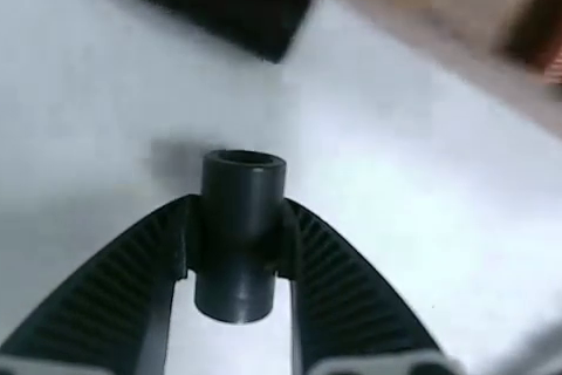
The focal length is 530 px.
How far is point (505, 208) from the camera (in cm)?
13.5
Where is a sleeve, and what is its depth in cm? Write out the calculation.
Location: (241, 233)
Opposite edges: (235, 324), (246, 152)
Size in the image = √((246 − 235)² + (324 − 152)²) = 172 px
Actual size ≈ 4.0 cm
Depth = focal length × actual size / size in the image = 530 × 4.0 / 172 = 12.3 cm
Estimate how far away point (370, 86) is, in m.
0.126
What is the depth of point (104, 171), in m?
0.134
